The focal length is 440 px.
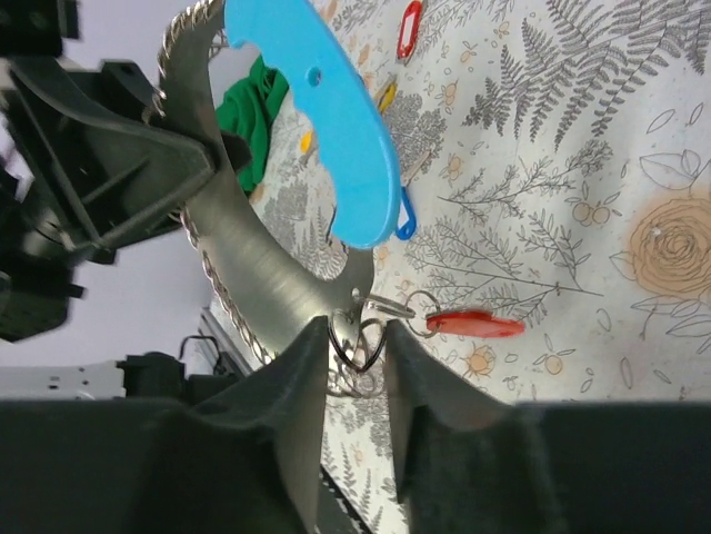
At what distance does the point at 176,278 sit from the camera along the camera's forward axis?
2.698 feet

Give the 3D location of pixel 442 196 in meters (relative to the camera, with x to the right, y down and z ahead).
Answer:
(0.058, -0.053, 0.304)

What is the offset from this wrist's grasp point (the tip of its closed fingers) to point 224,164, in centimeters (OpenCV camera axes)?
(-6.1, -6.8, 4.9)

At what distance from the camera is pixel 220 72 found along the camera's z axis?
78.1 cm

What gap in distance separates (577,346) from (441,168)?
15.7 cm

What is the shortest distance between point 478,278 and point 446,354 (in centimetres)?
5.3

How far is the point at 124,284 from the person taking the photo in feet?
2.563

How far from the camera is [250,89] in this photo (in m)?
0.643

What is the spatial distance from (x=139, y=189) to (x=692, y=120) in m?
0.249

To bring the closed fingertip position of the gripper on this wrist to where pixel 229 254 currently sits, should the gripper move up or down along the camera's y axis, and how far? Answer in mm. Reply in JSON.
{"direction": "up", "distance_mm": 27}

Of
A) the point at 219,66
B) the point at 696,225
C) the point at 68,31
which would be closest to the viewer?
the point at 696,225

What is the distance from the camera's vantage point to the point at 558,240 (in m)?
0.223

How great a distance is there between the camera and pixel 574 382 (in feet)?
0.669

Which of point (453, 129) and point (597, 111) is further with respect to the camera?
point (453, 129)

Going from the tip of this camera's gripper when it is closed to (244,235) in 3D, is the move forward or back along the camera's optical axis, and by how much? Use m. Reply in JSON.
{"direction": "forward", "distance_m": 0.047}

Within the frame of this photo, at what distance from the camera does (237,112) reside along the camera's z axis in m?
0.642

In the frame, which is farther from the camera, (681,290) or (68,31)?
(68,31)

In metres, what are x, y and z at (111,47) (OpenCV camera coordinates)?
(-0.402, -0.364, 0.698)

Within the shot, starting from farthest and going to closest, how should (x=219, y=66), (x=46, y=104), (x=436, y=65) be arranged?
(x=219, y=66) > (x=436, y=65) > (x=46, y=104)

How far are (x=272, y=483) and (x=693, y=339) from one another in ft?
0.580

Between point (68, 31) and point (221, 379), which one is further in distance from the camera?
point (221, 379)

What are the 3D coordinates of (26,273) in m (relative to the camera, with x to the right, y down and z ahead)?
(-0.235, 0.001, 0.303)

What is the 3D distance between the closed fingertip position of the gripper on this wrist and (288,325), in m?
0.047

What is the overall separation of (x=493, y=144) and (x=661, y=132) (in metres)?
0.098

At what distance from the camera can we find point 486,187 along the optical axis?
0.890 feet

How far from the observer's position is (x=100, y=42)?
0.690 metres

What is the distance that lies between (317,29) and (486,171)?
0.163 metres
